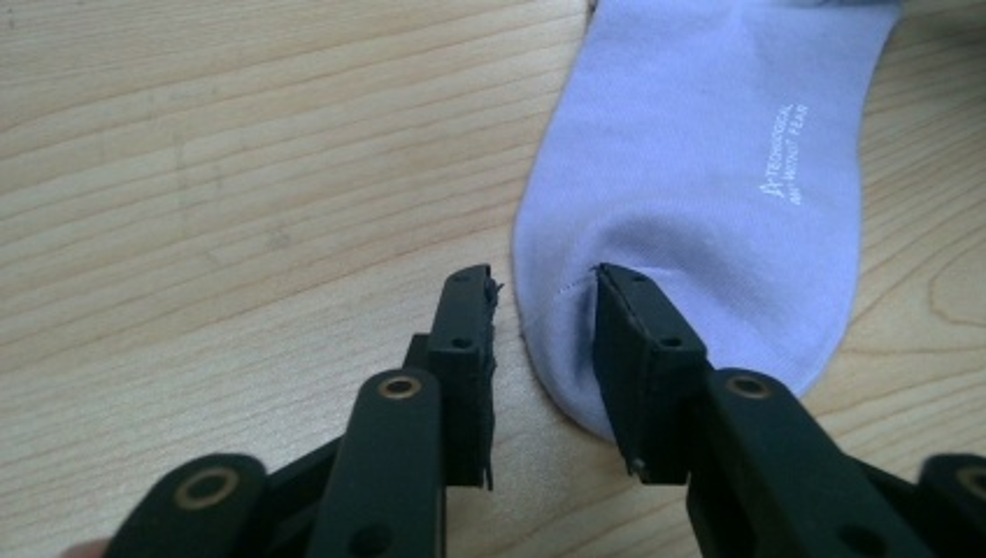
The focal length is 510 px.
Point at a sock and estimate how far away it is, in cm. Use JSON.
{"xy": [694, 187], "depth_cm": 11.4}
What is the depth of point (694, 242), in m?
0.102
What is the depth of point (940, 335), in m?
0.119
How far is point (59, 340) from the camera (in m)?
0.109
